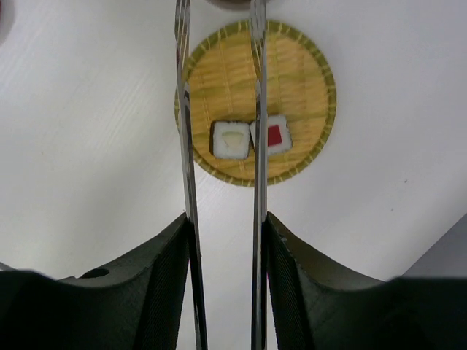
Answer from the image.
### In which direction and by how much should the end effector translate sideways to align with the woven plate near [292, 65]?
For the woven plate near [292, 65]: 69 mm to the right.

### Guess how far the woven plate near [292, 65] is from the lens.
Maybe 310 mm.

